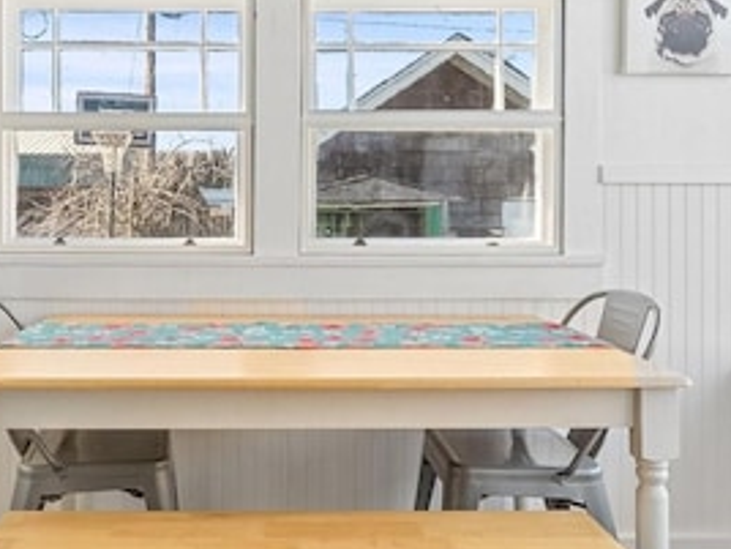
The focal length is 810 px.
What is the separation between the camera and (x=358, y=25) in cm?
287

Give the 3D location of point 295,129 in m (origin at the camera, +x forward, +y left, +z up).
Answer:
(2.81, 0.25, 0.51)

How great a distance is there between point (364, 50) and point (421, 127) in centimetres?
34

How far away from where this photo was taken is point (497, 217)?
302 cm

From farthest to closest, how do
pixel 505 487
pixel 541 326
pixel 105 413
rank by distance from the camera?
pixel 541 326, pixel 505 487, pixel 105 413

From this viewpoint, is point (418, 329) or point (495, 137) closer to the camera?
point (418, 329)

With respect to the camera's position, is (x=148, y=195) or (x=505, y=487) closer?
(x=505, y=487)

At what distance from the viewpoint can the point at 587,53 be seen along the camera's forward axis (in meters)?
2.91

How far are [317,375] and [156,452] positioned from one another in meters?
0.66

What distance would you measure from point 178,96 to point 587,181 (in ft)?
4.84

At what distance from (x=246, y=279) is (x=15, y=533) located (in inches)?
51.5

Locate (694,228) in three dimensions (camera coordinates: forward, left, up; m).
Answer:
(3.03, -1.14, 0.18)

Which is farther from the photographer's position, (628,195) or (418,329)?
(628,195)

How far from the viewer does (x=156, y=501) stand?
2138mm

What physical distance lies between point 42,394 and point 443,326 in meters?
1.23

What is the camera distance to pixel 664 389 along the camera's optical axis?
6.25ft

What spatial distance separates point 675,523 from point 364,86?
1887 mm

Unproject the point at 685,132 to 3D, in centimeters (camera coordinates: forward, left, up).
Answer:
(301, -111, 51)

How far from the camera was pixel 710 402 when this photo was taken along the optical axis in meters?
3.09

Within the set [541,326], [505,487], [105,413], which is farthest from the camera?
[541,326]

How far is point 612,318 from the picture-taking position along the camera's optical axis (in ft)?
8.54

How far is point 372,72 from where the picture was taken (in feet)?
9.49

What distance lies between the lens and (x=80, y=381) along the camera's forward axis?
67.3 inches
